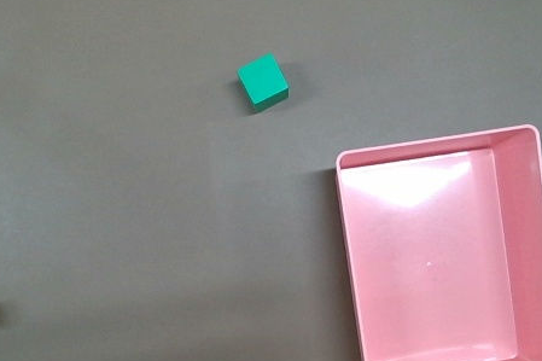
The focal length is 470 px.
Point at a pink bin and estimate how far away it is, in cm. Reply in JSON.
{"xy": [447, 230], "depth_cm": 64.5}
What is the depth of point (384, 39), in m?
0.63
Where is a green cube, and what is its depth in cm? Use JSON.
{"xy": [262, 79], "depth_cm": 58.3}
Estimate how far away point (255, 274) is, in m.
0.64
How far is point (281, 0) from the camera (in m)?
0.62
